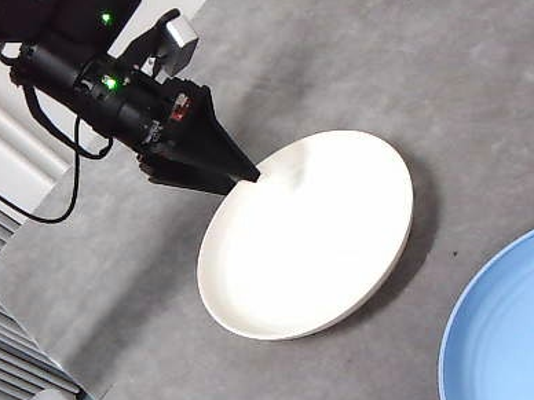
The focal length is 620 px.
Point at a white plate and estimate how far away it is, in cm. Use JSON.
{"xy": [304, 239], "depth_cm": 52.5}
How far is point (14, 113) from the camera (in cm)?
132.9
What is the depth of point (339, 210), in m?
0.519
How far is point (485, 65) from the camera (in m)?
0.525
